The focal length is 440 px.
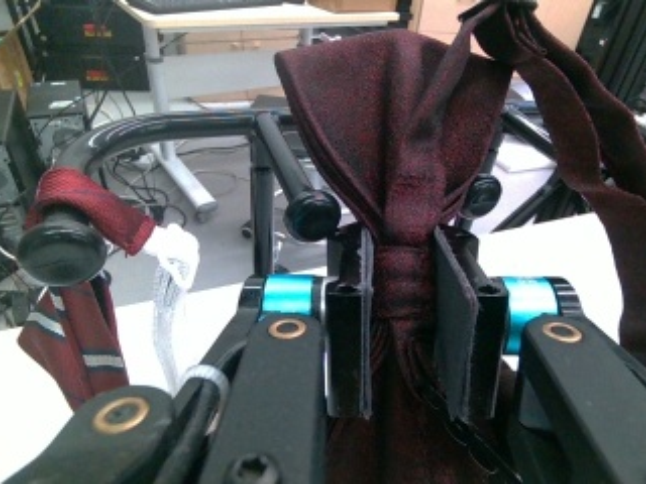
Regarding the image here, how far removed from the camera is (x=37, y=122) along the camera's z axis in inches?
51.73

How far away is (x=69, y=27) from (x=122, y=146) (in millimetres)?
2589

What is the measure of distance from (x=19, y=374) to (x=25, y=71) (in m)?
2.364

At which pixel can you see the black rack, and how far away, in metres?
(182, 130), 0.123 metres

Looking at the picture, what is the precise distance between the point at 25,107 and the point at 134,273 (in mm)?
583

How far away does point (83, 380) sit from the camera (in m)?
0.132

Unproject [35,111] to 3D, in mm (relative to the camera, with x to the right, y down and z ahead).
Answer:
(-825, -376, 1324)

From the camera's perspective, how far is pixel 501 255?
40.2 centimetres

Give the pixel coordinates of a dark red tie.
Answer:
[404, 130]

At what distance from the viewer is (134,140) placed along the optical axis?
0.374 ft

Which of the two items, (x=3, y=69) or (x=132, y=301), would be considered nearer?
(x=132, y=301)

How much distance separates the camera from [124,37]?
2279mm

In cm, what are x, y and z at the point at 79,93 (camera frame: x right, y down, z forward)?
(-76.8, -47.1, 144.7)

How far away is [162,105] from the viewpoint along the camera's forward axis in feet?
5.158

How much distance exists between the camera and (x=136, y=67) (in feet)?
7.729

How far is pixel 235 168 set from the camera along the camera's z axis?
1.815 m

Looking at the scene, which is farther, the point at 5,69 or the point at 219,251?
the point at 5,69

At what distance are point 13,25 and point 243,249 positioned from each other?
172.2 cm

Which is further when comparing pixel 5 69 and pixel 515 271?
pixel 5 69
